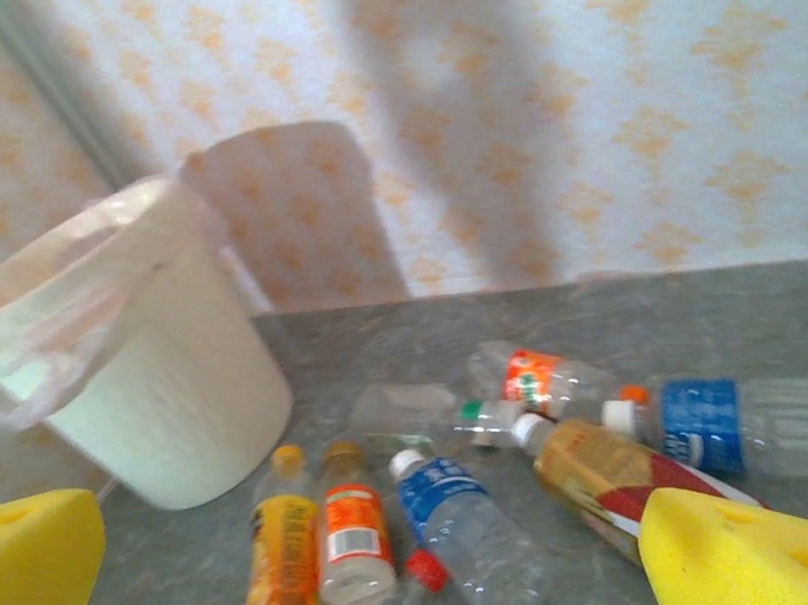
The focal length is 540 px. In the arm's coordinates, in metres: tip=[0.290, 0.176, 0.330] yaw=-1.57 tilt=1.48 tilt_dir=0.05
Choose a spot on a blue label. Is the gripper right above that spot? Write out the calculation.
Blue label: at (701, 425)
Spot straight below the gripper: below the picture
Gap right in the picture ≈ 0.126 m
Gap up in the picture ≈ 0.209 m
Picture right, in the arm's axes = (cos(yaw), sin(yaw)) = (cos(-1.57), sin(-1.57)) = (0.001, -1.000)
Picture up, in the arm's axes = (-sin(yaw), cos(yaw)) = (1.000, 0.001)
Move = gap right × picture right + gap up × picture up = 0.126 × (0.001, -1.000) + 0.209 × (1.000, 0.001) = (0.209, -0.126) m
Goal = tip + move = (0.290, 0.176) + (0.209, -0.126) = (0.499, 0.050) m
Distance to move = √(0.209² + (-0.126)²) = 0.244 m
Lined up (within 0.02 m)? 0.244 ≥ 0.02, so no
